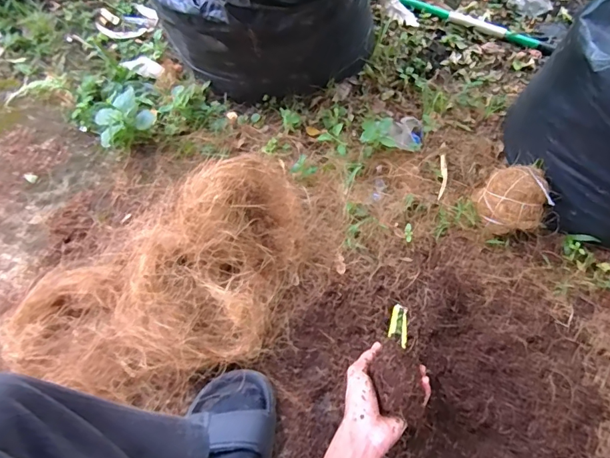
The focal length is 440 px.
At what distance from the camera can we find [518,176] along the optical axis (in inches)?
24.59

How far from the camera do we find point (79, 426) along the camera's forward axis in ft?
0.974

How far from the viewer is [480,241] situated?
687mm

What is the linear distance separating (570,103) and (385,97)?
1.180 ft

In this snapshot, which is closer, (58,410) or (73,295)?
(58,410)

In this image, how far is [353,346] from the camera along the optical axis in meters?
0.620

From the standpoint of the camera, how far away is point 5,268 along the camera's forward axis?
728 millimetres

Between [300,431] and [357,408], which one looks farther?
[300,431]

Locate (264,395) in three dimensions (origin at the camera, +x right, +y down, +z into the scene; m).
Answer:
(-0.047, 0.210, 0.603)

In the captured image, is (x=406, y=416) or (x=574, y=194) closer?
(x=406, y=416)

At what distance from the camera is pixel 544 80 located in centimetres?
61.3

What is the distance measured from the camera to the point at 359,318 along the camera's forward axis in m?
0.624

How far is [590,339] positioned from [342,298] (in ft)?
1.162

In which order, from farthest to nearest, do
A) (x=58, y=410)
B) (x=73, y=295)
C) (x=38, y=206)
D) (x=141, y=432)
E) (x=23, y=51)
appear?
1. (x=23, y=51)
2. (x=38, y=206)
3. (x=73, y=295)
4. (x=141, y=432)
5. (x=58, y=410)

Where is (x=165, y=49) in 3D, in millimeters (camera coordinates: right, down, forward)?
(-277, -362, 895)

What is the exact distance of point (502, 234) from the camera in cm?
66.5

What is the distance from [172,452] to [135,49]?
787 millimetres

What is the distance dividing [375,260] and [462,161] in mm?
247

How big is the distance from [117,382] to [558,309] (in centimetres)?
60.5

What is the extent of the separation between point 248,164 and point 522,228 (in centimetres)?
41.6

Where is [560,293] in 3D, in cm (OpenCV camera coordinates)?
(37.8, 9.5, 63.2)

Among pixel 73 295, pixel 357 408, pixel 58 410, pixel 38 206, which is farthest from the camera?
pixel 38 206

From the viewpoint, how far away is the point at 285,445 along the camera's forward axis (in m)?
0.599
